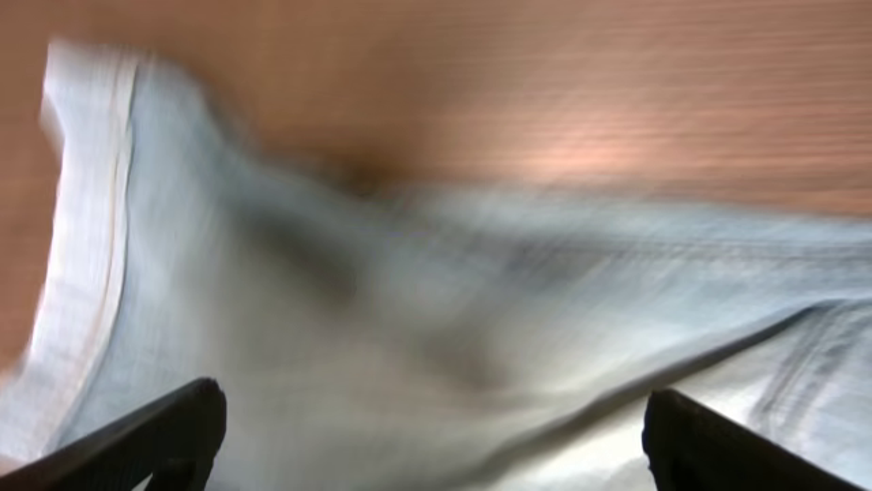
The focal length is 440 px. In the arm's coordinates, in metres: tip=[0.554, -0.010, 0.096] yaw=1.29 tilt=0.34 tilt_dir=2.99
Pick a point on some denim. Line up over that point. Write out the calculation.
Denim: at (438, 332)
Going straight down, the gripper lands at: (445, 296)
Offset right in the image ≈ -0.003 m
Offset up in the image ≈ -0.015 m
Image right, in the arm's axes = (cos(yaw), sin(yaw)) = (cos(1.29), sin(1.29)) = (0.277, 0.961)
Image up, in the arm's axes = (-sin(yaw), cos(yaw)) = (-0.961, 0.277)
Move = offset right · image right + offset up · image up = -0.003 · (0.277, 0.961) + (-0.015) · (-0.961, 0.277) = (0.014, -0.007) m
Target = tip + move = (0.554, -0.010) + (0.014, -0.007) = (0.568, -0.017) m
Length of the move = √(0.014² + (-0.007)²) = 0.016 m
Lined up before moving (within 0.02 m)? 0.016 < 0.02, so yes
